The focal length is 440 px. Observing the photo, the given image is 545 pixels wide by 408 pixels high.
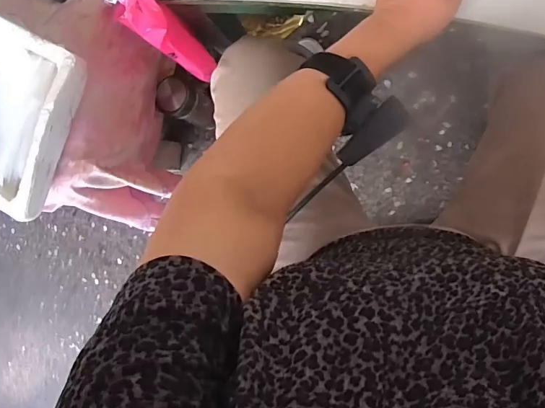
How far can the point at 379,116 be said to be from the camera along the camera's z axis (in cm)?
36.0

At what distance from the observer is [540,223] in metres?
0.39

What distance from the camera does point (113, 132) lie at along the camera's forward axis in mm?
602

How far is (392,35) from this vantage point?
1.123ft

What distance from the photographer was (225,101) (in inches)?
18.53

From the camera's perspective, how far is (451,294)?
9.35 inches

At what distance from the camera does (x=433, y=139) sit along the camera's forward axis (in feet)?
2.74

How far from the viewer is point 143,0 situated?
17.87 inches

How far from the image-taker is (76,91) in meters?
0.51
